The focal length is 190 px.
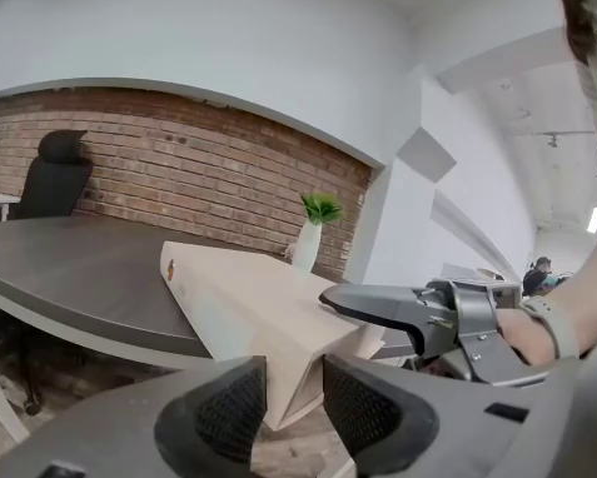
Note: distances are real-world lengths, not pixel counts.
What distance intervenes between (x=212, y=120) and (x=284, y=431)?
1578mm

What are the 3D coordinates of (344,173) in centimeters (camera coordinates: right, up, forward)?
(28.1, 40.4, 112.3)

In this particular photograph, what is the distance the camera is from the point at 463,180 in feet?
4.26

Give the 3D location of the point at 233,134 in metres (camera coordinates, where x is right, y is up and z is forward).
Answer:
(-0.330, 0.545, 0.896)

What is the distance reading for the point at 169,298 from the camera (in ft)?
0.77

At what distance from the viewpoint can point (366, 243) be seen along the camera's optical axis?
3.497ft

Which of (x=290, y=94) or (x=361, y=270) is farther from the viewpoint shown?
(x=361, y=270)

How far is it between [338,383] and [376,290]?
81 mm

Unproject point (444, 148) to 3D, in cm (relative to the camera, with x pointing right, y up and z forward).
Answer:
(86.5, 56.0, 92.7)

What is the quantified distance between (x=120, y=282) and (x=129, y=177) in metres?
0.86

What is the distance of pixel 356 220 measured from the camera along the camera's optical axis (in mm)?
1184

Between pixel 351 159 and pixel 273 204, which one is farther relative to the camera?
pixel 351 159

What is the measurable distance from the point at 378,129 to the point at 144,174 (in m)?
1.30

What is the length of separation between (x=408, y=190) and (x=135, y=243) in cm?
132.0

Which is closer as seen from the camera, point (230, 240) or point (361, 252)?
point (230, 240)

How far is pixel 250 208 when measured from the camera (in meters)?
0.96

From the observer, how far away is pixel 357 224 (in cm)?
118.6

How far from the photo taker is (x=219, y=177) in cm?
89.8

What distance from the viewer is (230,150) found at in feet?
2.96

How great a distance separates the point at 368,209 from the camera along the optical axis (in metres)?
1.12

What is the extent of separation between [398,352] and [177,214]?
1.02 m
